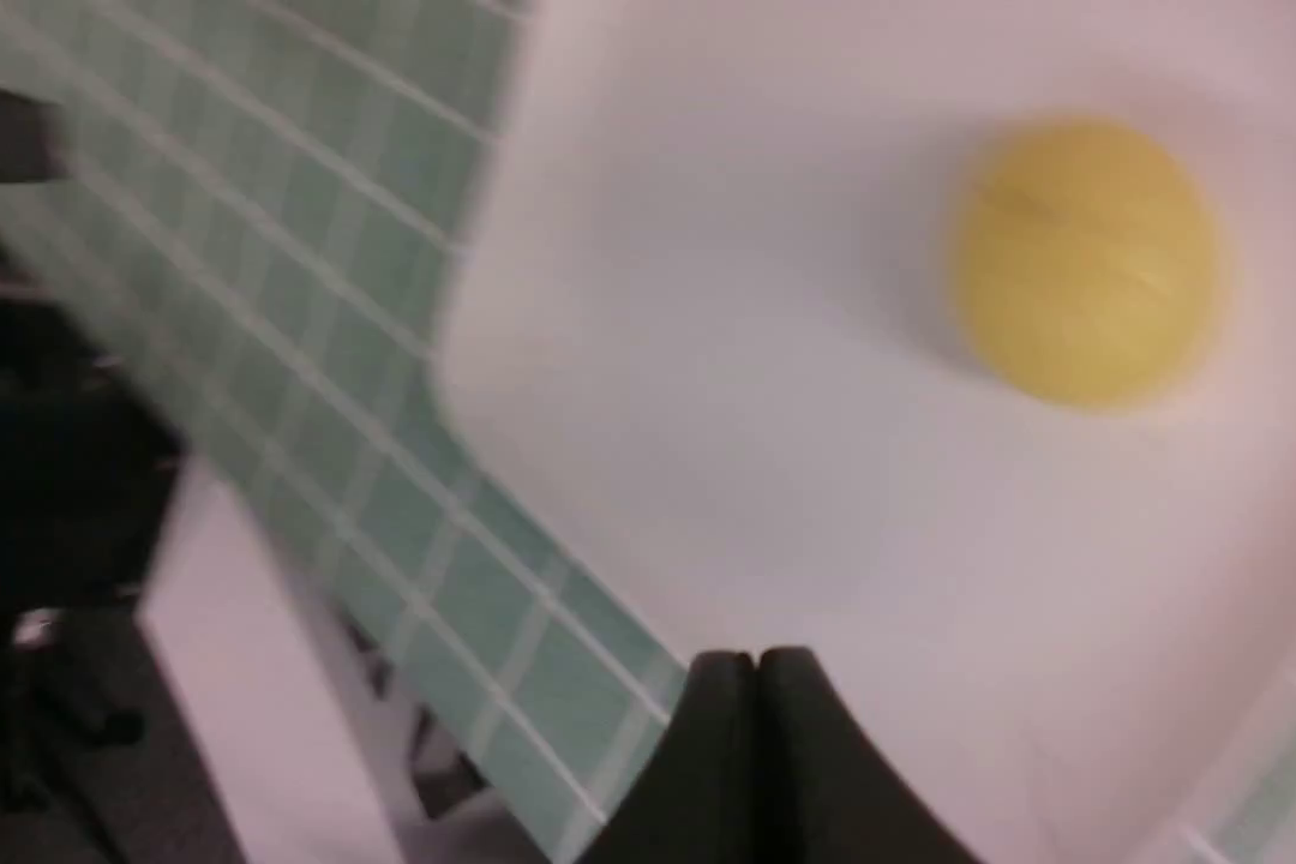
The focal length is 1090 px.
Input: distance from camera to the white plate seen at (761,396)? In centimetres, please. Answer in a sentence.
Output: The distance from the camera to the white plate seen at (761,396) is 31.7 centimetres.
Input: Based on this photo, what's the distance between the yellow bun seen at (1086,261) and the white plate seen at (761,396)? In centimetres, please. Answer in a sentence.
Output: A string stretched from the yellow bun seen at (1086,261) to the white plate seen at (761,396) would measure 11.4 centimetres.
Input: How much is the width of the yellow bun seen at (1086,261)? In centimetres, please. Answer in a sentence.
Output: The width of the yellow bun seen at (1086,261) is 5.8 centimetres.
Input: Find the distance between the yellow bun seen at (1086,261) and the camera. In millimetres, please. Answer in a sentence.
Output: In camera coordinates, the yellow bun seen at (1086,261) has a depth of 223 millimetres.
